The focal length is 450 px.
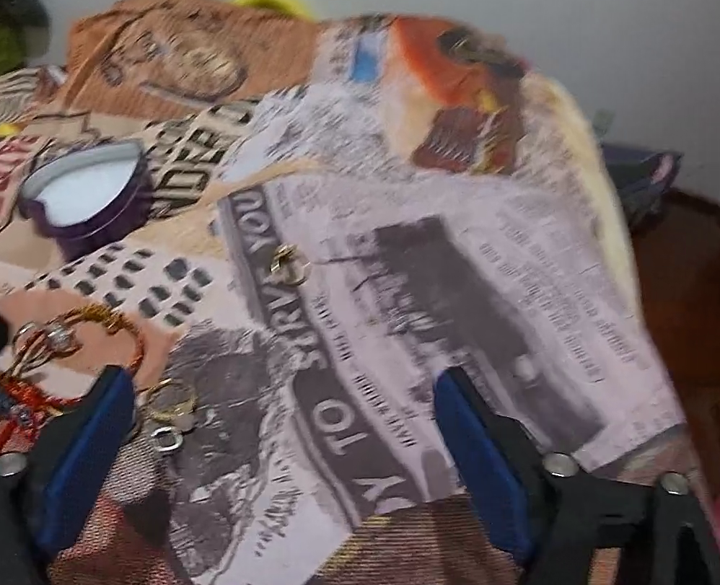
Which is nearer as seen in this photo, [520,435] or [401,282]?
[520,435]

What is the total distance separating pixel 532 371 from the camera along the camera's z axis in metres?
0.209

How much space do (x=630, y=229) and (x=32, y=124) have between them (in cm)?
158.8

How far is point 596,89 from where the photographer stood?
4.275 ft

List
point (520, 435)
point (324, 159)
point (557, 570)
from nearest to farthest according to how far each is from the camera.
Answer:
point (557, 570) → point (520, 435) → point (324, 159)

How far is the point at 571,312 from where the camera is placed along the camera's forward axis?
23.9 cm

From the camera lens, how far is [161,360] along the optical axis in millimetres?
168

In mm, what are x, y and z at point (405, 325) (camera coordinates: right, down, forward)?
(23, 17, 224)

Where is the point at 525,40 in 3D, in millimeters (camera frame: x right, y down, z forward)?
(578, -792, 1218)

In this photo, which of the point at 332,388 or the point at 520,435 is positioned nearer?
the point at 520,435

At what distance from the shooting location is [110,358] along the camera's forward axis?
163 millimetres

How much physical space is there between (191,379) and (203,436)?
0.027 m

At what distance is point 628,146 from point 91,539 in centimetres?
169.9

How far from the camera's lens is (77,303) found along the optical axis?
0.593 ft

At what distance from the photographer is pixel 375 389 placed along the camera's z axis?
184 mm

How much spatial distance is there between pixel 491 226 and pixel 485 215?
1.1cm

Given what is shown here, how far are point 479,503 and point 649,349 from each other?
0.674 feet

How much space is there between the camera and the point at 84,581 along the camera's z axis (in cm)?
8.5

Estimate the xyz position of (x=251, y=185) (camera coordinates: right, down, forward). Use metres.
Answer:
(-0.067, -0.067, 0.266)

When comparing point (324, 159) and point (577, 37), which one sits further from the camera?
point (577, 37)

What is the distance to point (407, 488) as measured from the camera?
13.9 centimetres

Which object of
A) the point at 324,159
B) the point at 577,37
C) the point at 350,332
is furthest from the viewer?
the point at 577,37

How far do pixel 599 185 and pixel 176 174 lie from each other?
1.523ft
